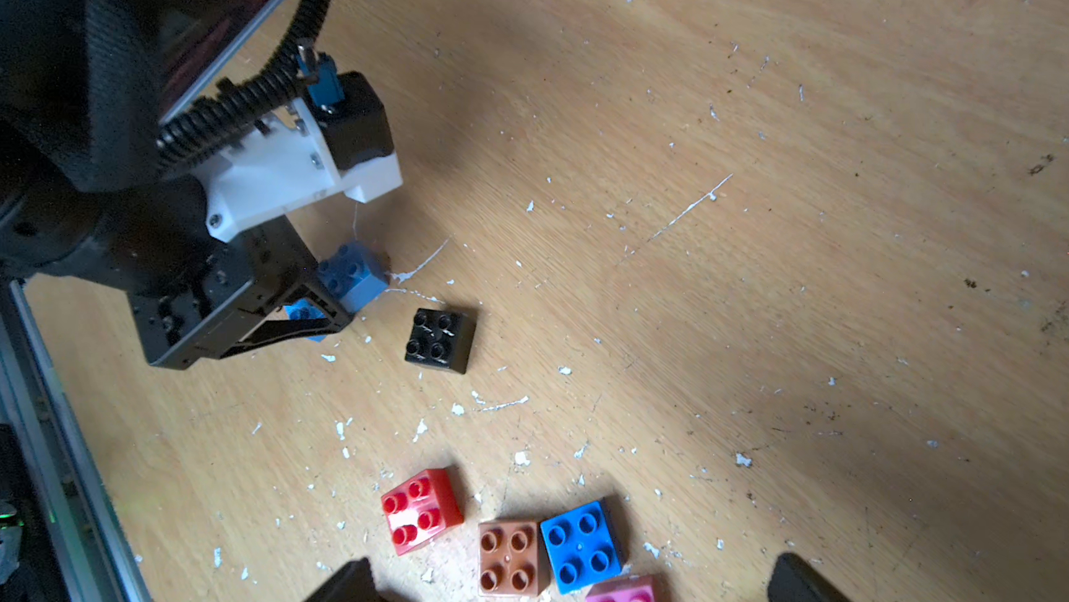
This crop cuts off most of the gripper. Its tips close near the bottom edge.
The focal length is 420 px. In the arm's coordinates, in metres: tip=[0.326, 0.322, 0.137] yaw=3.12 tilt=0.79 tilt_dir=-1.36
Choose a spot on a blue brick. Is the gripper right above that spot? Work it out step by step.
Blue brick: pixel (580, 545)
Where the gripper would land: (615, 529)
Offset right in the picture ≈ -0.017 m
Offset up in the picture ≈ -0.006 m
Picture right, in the arm's axes = (cos(yaw), sin(yaw)) = (cos(3.12), sin(3.12)) = (-1.000, 0.022)
Picture up, in the arm's axes = (-sin(yaw), cos(yaw)) = (-0.022, -1.000)
Move = offset right · picture right + offset up · picture up = -0.017 · (-1.000, 0.022) + (-0.006) · (-0.022, -1.000) = (0.017, 0.006) m
New position = tip + move = (0.326, 0.322) + (0.017, 0.006) = (0.343, 0.328) m
Length of the move = √(0.017² + 0.006²) = 0.018 m
Lined up (within 0.02 m)? 0.018 < 0.02, so yes
